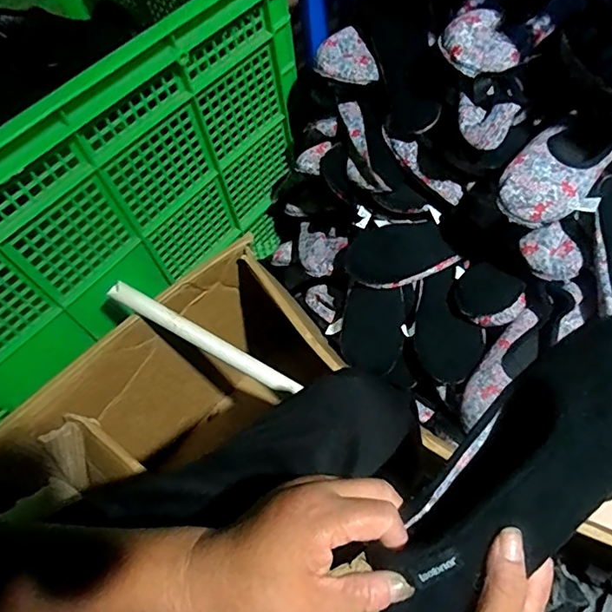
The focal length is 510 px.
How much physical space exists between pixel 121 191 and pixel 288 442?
0.441m

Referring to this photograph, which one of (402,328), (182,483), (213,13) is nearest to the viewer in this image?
(182,483)

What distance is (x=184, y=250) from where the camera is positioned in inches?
33.28

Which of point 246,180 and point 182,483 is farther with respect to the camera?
point 246,180

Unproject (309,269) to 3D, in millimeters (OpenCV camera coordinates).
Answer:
(7, -59, 831)

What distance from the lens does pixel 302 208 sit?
92.2 cm

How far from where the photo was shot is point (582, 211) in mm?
632

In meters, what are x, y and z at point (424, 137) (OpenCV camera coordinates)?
(0.165, -0.235, 0.706)

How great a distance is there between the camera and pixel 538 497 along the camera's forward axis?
299 millimetres

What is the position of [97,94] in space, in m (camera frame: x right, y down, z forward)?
(-0.228, -0.234, 0.581)

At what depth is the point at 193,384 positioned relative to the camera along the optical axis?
85.2 centimetres

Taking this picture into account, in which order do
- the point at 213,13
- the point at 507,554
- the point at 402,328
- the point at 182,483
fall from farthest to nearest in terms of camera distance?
1. the point at 402,328
2. the point at 213,13
3. the point at 182,483
4. the point at 507,554

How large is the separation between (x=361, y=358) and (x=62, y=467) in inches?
16.76

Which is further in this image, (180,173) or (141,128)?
(180,173)

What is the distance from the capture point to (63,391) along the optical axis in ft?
2.180

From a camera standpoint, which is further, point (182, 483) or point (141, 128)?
point (141, 128)

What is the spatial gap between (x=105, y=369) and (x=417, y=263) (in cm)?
45.9

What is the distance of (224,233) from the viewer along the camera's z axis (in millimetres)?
899

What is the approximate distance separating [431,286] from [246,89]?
1.312ft

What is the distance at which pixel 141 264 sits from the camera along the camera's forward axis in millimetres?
779

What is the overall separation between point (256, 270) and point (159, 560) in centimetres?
45.0

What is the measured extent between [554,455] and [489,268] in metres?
0.496

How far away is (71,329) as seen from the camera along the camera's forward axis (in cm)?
73.4
